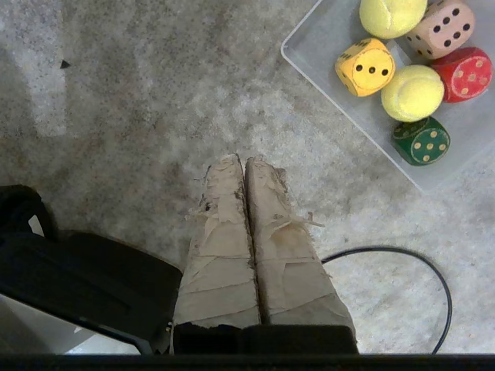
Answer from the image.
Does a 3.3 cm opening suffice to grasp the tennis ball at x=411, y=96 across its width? No
